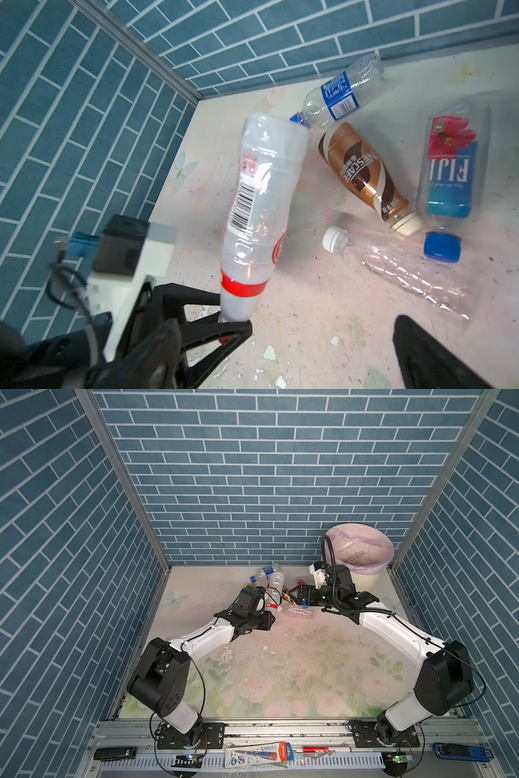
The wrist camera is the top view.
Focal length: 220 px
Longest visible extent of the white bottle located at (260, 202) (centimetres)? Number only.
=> 16.9
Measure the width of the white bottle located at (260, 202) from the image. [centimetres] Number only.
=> 5.1
